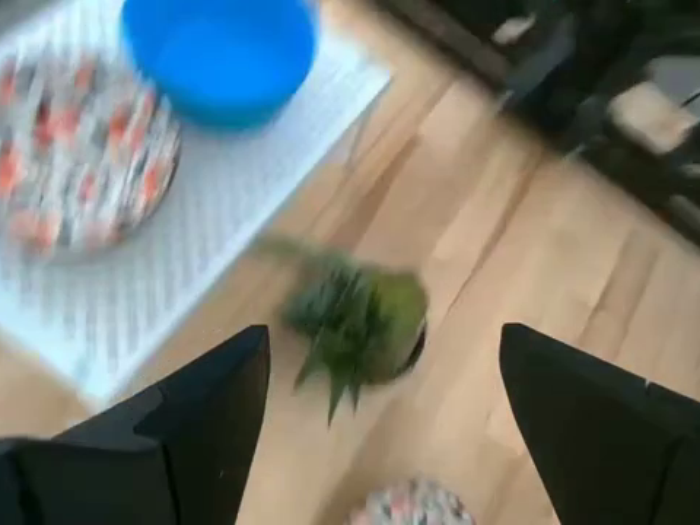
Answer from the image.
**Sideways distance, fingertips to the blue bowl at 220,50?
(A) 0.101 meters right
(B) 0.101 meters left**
B

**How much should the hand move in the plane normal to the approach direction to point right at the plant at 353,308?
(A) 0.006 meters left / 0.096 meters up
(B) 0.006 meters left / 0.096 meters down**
B

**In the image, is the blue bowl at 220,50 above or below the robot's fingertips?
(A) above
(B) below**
A

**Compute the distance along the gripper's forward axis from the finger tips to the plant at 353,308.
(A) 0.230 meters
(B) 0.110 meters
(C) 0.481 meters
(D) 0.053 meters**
A

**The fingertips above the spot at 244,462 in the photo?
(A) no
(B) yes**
B

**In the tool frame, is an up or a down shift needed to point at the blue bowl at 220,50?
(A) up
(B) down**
A

